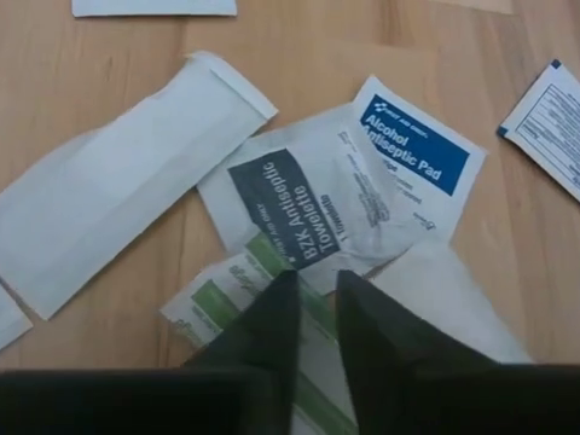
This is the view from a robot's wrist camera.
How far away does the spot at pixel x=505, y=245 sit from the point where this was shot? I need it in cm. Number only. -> 12.7
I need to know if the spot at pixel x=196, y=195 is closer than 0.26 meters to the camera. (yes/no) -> yes
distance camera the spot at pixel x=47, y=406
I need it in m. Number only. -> 0.035
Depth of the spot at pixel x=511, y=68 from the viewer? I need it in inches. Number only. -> 5.9
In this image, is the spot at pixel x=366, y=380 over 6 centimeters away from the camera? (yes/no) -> yes
